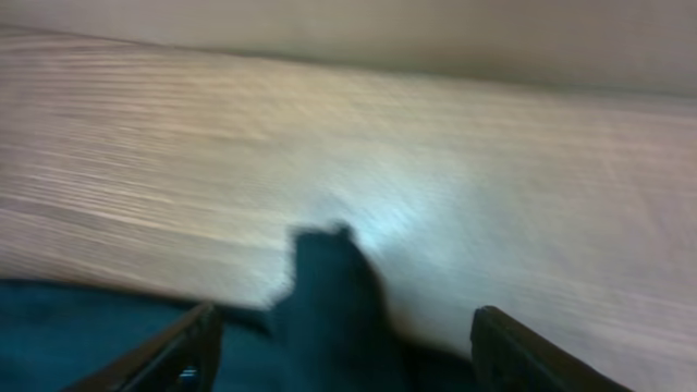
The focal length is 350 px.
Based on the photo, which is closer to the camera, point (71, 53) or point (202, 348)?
point (202, 348)

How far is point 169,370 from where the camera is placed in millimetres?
69

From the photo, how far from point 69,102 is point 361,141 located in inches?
10.87

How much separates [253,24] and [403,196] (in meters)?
0.175

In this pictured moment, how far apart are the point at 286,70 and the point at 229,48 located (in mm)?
59

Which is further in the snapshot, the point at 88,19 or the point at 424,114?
the point at 88,19

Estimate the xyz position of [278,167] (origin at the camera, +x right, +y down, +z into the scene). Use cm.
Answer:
(-5.3, -2.2, 28.2)

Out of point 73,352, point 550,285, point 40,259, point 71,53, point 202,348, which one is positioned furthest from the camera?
point 71,53

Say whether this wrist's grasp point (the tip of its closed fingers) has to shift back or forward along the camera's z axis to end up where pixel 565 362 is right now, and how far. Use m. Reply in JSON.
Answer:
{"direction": "back", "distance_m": 0.032}

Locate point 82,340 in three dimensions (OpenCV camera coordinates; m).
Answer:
(-0.198, 0.110, 0.263)

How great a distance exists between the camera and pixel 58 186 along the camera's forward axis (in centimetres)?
30.6

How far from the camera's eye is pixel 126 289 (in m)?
0.277

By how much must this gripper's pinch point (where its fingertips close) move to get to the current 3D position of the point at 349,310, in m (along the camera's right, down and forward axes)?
(0.003, 0.040, 0.132)

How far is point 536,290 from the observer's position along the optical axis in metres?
0.237

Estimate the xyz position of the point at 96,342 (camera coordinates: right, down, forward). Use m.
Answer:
(-0.186, 0.111, 0.262)

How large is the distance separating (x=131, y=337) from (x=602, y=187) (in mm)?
355

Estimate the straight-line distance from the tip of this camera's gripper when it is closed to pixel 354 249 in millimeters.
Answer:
163

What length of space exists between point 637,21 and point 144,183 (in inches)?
14.20

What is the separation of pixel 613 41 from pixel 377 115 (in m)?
0.159

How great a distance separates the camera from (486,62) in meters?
0.265

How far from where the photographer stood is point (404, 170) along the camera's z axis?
0.267 m

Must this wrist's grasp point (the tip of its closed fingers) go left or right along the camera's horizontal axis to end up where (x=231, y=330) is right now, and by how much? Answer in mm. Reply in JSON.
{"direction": "left", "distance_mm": 80}

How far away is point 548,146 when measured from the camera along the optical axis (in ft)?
0.841

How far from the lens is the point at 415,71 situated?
0.283 m

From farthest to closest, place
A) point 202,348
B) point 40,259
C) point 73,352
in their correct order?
point 40,259, point 73,352, point 202,348

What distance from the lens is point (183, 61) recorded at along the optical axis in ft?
1.038

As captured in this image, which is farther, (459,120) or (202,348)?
(459,120)
